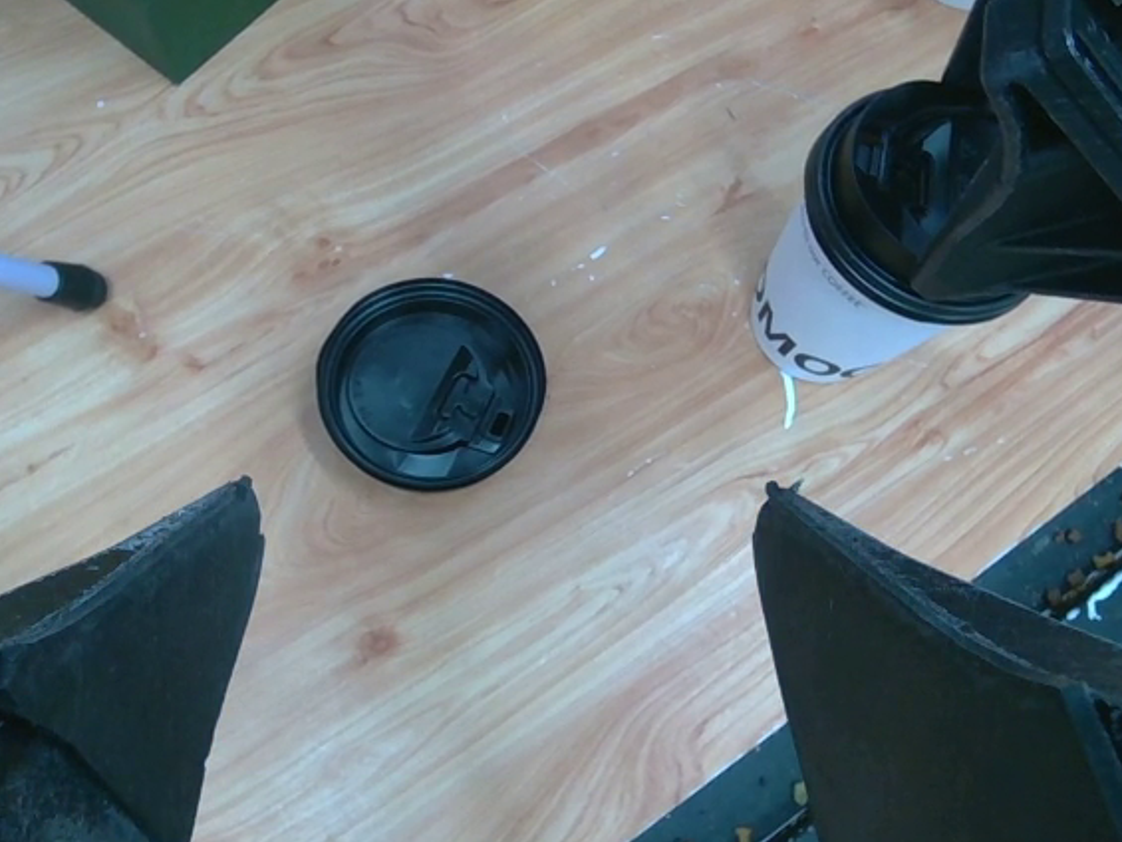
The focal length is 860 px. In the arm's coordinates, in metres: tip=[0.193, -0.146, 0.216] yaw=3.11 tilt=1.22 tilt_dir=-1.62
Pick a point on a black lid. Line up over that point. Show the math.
Black lid: at (433, 372)
Going straight down, the gripper lands at: (478, 610)
Error right in the picture ~ -0.021 m
Error up in the picture ~ 0.096 m
Picture right, in the arm's axes = (cos(yaw), sin(yaw)) = (cos(3.11), sin(3.11)) = (-1.000, 0.032)
Picture up, in the arm's axes = (-sin(yaw), cos(yaw)) = (-0.032, -1.000)
Move = error right * picture right + error up * picture up = -0.021 * (-1.000, 0.032) + 0.096 * (-0.032, -1.000) = (0.018, -0.097) m
Goal = tip + move = (0.193, -0.146) + (0.018, -0.097) = (0.211, -0.243) m
Distance to move = sqrt(0.018**2 + (-0.097)**2) = 0.099 m
Already lined up (within 0.02 m)? 0.099 >= 0.02, so no
